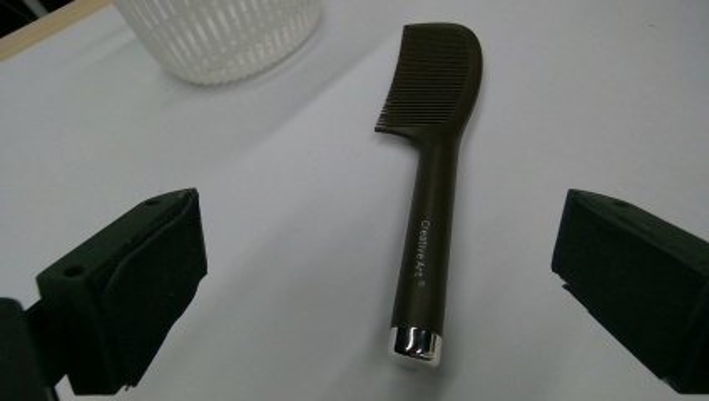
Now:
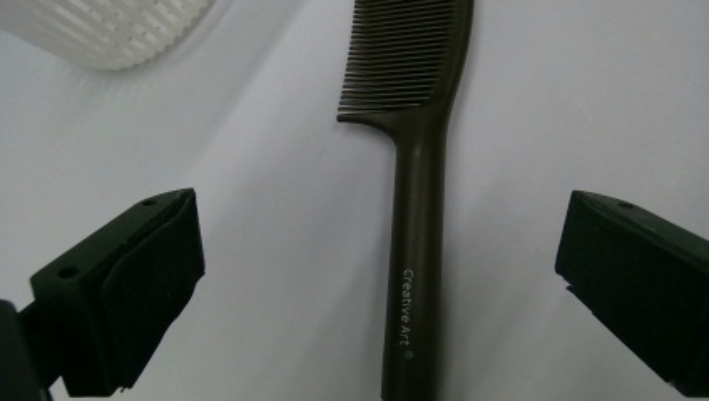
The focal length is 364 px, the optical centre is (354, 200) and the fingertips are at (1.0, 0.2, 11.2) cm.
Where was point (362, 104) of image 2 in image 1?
[394, 118]
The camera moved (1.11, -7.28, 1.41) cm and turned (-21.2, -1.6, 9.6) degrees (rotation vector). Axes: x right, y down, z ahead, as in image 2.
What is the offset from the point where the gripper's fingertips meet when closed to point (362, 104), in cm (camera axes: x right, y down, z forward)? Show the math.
Match in image 1: (394, 118)
Lens distortion: small
Corrected for the turn = (394, 118) rotated by (21.2, 1.6, -9.6) degrees = (383, -53)
Shift in y = -53 - 104 = -157 px
Pixels from centre = -53 - 200 = -253 px
Depth = (focal length × move down - pixels from centre × move ahead) / shift = (364 × (-7.28) - (-253) × 1.41) / (-157) = (-2649.92 - (-356.73)) / (-157) = -2293.19 / (-157) = 14.6 cm
Right of the camera = (x - centre x) × depth / focal length = (362 - 354) × 14.6 / 364 = 0.3 cm
Down from the camera = (y - centre y) × depth / focal length = (104 - 200) × 14.6 / 364 = -3.9 cm
From the fingertips = (right, down, depth) - fingertips = (0.3, -3.9, 14.6) - (1.0, 0.2, 11.2) = (-0.7, -4.1, 3.4) cm
Would the fingertips close on that exact spot? no
